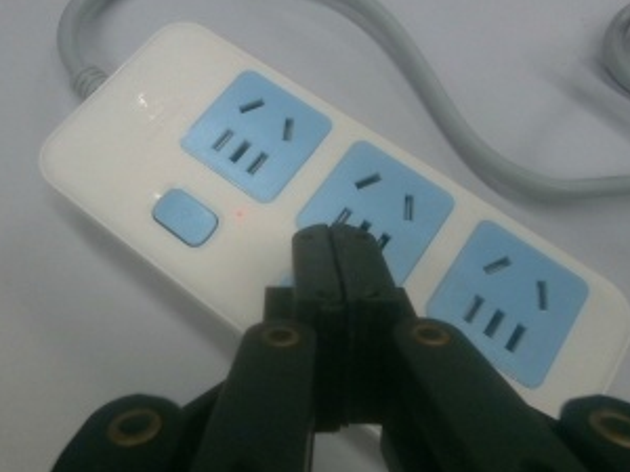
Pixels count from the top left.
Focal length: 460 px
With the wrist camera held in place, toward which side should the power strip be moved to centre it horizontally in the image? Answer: Right
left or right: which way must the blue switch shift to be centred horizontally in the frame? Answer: Right
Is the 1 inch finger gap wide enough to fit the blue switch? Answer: Yes
